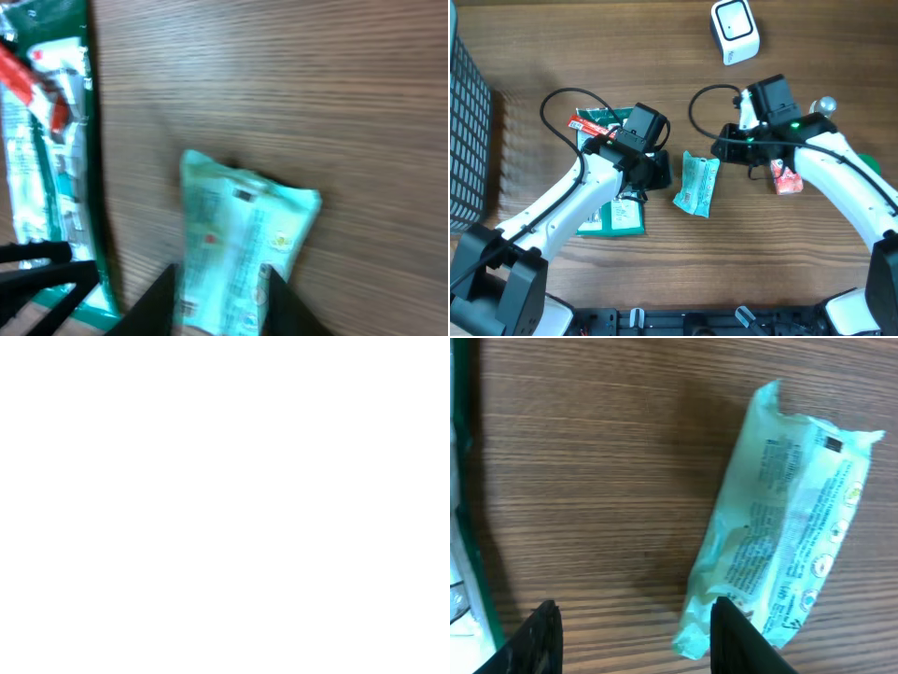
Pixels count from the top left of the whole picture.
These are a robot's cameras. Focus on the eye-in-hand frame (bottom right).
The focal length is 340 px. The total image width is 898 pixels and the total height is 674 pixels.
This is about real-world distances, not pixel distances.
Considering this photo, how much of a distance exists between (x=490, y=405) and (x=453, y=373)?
1.8 cm

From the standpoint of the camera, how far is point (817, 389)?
169 millimetres

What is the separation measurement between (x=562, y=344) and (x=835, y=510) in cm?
13.9

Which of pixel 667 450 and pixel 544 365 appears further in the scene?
pixel 667 450

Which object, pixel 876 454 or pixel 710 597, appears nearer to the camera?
pixel 710 597

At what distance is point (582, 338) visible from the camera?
12.5 cm

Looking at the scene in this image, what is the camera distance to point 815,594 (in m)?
0.18

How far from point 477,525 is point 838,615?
0.715 feet

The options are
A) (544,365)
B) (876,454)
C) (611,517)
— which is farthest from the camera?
(876,454)

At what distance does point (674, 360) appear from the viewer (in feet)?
0.46

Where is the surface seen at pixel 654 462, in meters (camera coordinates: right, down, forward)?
(-0.009, -0.020, 0.150)

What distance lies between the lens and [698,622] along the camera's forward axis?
0.498ft

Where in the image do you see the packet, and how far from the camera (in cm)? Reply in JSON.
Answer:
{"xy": [789, 520], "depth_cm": 15.5}

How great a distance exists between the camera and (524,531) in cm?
13.8

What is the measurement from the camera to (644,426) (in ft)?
0.47

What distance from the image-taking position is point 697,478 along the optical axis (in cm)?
16.0

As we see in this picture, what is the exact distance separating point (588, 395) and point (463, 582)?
86 mm

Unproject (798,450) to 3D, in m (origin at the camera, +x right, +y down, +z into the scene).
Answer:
(0.052, -0.023, 0.144)
